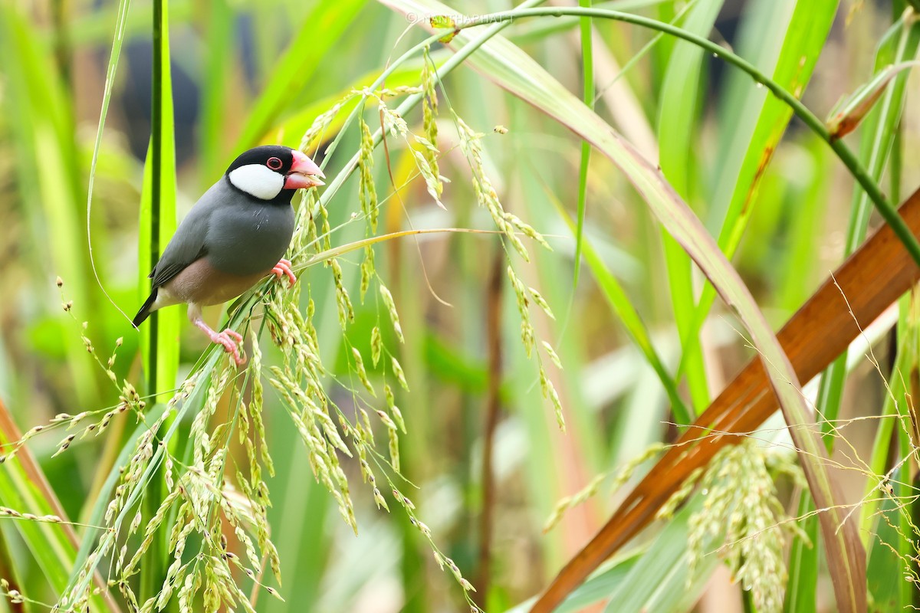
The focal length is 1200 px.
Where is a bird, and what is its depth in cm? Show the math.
Location: (231, 237)
Edges: (138, 326), (296, 149)
Span in pixels = √((296 − 138)² + (326 − 149)²) = 237 px
True span ≈ 12.5 cm
Depth = focal length × true span / span in pixels = 1200 × 12.5 / 237 = 63.3 cm
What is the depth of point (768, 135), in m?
0.594
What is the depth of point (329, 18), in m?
0.709
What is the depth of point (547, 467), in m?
0.828
